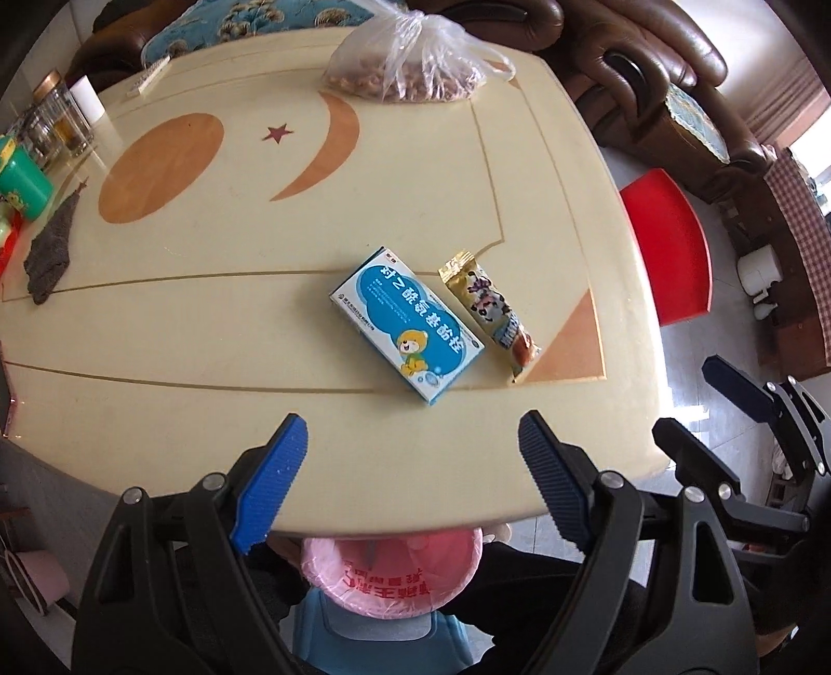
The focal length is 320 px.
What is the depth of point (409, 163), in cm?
31.0
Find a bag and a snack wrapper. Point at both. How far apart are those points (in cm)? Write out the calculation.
Bag: at (388, 66), depth ≈ 29.2 cm
Snack wrapper: at (463, 275), depth ≈ 24.8 cm
Difference in the image plane ≈ 29.5 cm
Depth difference = 29.2 − 24.8 = 4.4 cm
Total distance = √(difference in the image plane² + depth difference²) = √(29.5² + 4.4²) = 29.8 cm
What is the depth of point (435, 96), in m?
0.334
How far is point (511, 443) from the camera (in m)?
0.254
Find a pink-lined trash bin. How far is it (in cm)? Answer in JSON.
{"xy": [405, 577], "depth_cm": 45.6}
